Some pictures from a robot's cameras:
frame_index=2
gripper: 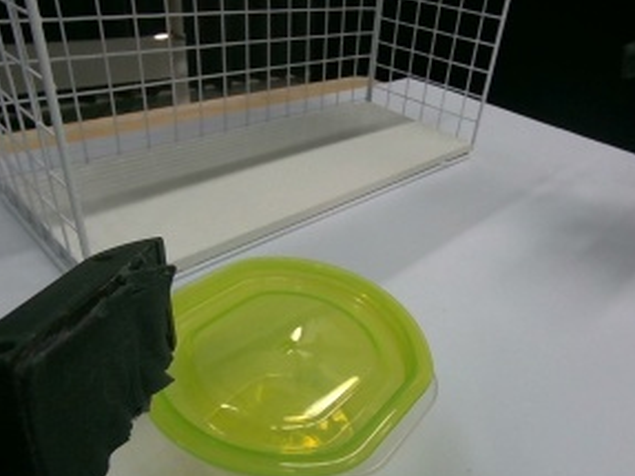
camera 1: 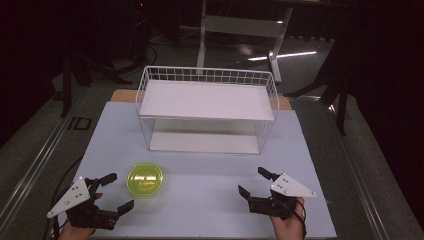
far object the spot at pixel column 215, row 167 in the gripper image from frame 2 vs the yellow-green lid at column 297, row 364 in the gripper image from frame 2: The spot at pixel column 215, row 167 in the gripper image from frame 2.
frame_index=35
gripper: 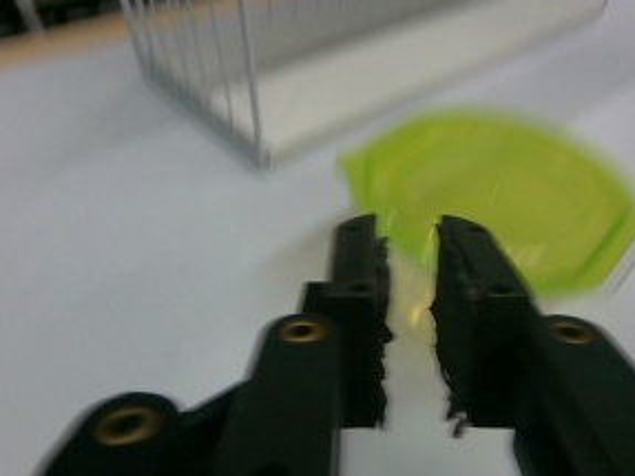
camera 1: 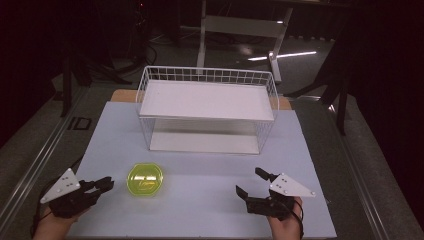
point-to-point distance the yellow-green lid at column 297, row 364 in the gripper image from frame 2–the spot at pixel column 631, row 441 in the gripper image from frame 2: 17.8 cm.
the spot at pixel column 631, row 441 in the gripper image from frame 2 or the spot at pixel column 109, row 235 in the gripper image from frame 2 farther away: The spot at pixel column 109, row 235 in the gripper image from frame 2.
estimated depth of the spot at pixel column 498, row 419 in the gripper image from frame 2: 23.2 cm.
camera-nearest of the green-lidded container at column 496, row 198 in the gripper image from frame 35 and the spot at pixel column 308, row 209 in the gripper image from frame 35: The green-lidded container at column 496, row 198 in the gripper image from frame 35.
